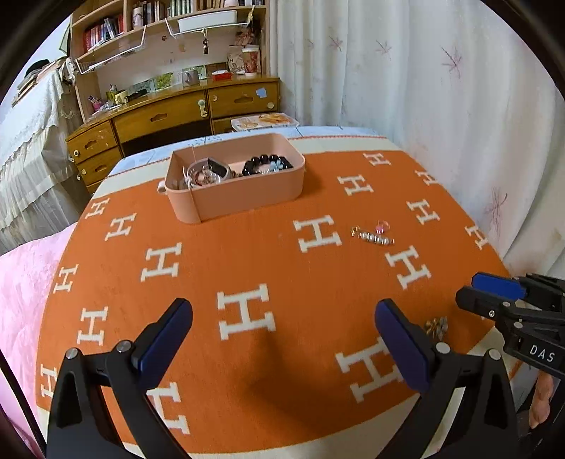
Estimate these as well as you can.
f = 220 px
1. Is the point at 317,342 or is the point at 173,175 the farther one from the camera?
point at 173,175
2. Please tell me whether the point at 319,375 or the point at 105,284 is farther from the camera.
point at 105,284
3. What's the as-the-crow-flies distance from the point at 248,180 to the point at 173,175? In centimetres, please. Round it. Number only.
12
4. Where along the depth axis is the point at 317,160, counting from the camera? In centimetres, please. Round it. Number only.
35
